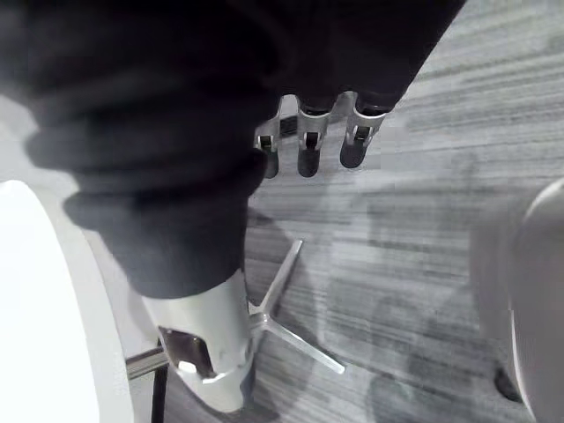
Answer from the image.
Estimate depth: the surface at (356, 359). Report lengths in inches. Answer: Somewhere near 24.7 in.
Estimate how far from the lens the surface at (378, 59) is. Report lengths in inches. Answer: Approximately 2.7 in.
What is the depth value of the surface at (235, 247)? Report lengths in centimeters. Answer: It's about 6.2 cm away.
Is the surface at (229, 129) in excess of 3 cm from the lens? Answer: Yes
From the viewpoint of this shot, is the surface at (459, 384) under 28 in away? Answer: Yes
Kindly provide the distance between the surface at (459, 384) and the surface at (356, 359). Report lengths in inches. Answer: Approximately 8.0 in.
